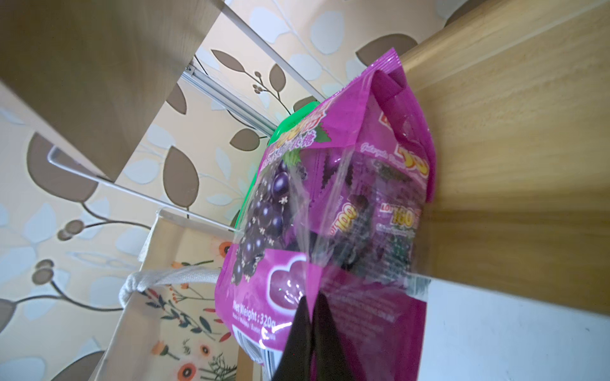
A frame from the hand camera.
measured depth of the spot at pixel (x=235, y=349):
23.2 centimetres
measured depth of the spot at pixel (x=559, y=295):
8.0 centimetres
measured depth of the spot at pixel (x=507, y=19):
14.3 centimetres
measured depth of the spot at pixel (x=230, y=113):
67.0 centimetres
measured depth of the spot at pixel (x=180, y=276):
20.2 centimetres
measured depth of the spot at pixel (x=145, y=175):
52.1 centimetres
camera-to-spot at pixel (x=434, y=323) distance:
24.2 centimetres
the spot at pixel (x=230, y=113) / the spot at pixel (x=180, y=276) distance:
56.7 centimetres
